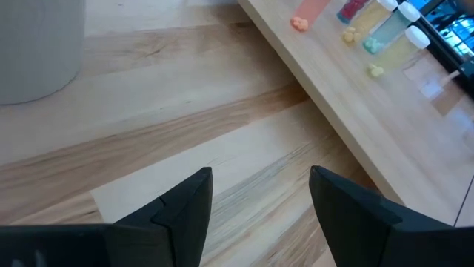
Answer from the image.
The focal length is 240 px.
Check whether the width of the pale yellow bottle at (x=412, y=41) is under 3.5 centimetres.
Yes
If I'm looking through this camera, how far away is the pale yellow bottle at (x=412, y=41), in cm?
24.4 centimetres
